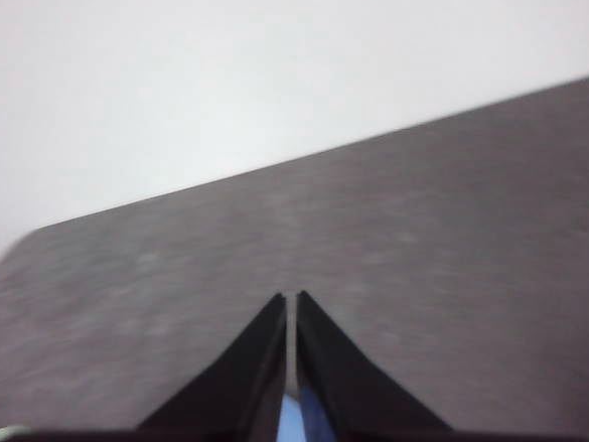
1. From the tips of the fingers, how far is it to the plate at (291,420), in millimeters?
Around 304 millimetres
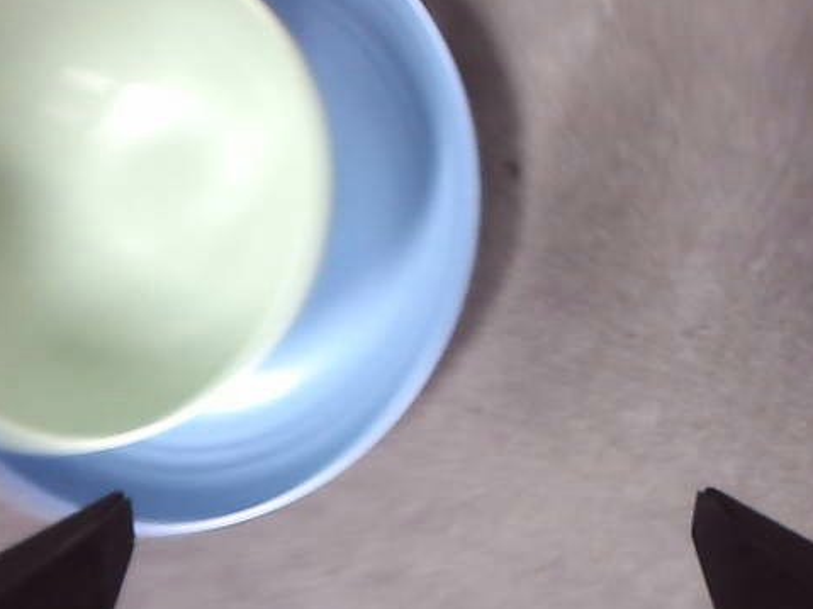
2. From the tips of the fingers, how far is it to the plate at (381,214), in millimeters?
Around 141 millimetres
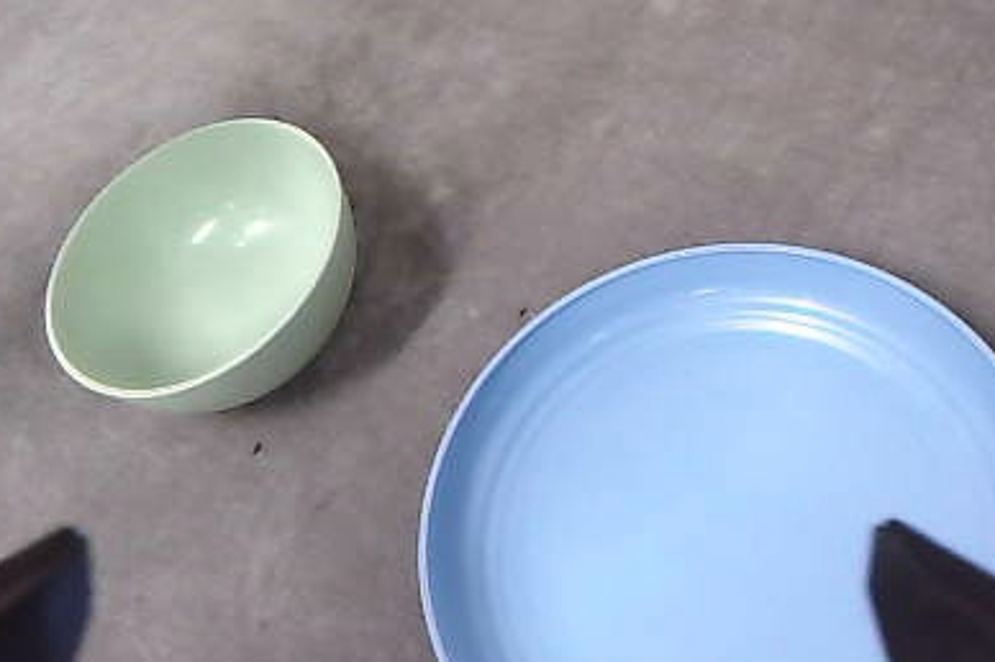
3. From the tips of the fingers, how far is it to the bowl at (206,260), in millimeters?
Around 441 millimetres
